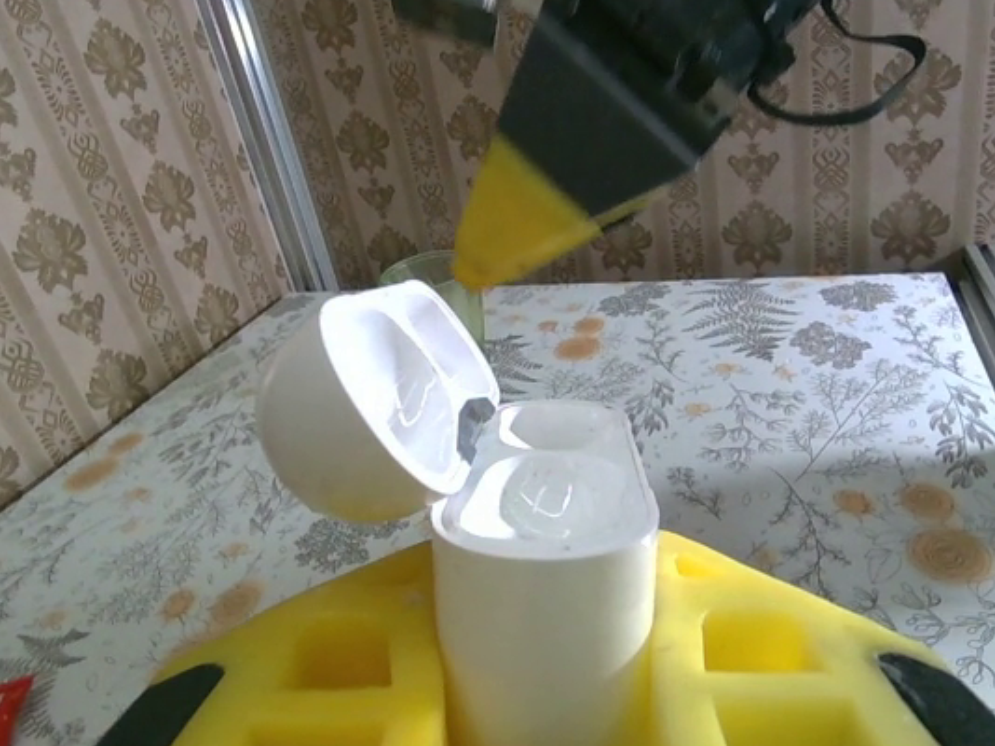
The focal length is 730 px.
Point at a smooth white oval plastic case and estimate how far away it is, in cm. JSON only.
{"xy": [548, 521], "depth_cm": 6.5}
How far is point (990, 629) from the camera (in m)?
0.327
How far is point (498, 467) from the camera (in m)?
0.074
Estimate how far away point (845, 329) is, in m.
0.583
